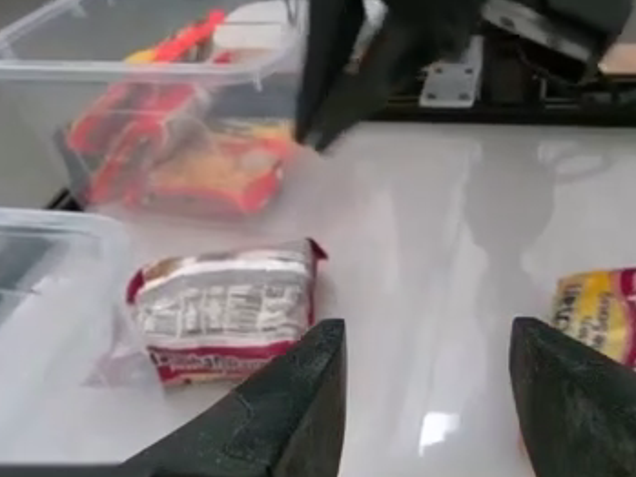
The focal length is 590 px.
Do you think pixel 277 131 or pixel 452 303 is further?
pixel 277 131

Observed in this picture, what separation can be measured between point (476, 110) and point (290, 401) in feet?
1.663

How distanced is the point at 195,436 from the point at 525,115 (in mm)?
519

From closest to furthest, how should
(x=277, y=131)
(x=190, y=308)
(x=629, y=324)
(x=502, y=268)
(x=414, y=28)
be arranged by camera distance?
1. (x=414, y=28)
2. (x=629, y=324)
3. (x=190, y=308)
4. (x=502, y=268)
5. (x=277, y=131)

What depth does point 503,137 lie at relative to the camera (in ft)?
1.706

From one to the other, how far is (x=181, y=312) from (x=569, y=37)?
250 millimetres

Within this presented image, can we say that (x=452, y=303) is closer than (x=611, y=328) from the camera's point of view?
No

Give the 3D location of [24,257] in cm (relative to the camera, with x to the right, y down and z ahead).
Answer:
(-13.2, 0.9, 28.0)

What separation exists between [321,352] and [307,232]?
0.379 meters

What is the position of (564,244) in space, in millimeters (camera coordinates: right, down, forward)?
(176, 4, 407)

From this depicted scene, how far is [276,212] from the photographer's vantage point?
0.493 m

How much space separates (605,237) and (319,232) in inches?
8.38

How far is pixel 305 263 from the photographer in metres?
0.364

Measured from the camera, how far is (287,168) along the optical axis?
0.502m

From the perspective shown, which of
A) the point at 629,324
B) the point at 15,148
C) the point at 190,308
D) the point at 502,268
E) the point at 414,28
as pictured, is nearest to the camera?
the point at 414,28

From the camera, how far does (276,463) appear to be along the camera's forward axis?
2.35 inches

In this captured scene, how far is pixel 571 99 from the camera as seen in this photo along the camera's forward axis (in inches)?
20.43

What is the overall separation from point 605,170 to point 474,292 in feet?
0.575

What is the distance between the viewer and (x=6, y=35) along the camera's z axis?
0.475 m

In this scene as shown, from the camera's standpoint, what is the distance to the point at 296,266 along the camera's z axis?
0.359 m

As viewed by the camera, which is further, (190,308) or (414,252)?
(414,252)

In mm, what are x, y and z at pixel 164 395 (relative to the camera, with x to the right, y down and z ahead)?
(-93, 97, 371)

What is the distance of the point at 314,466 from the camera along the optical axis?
0.251ft
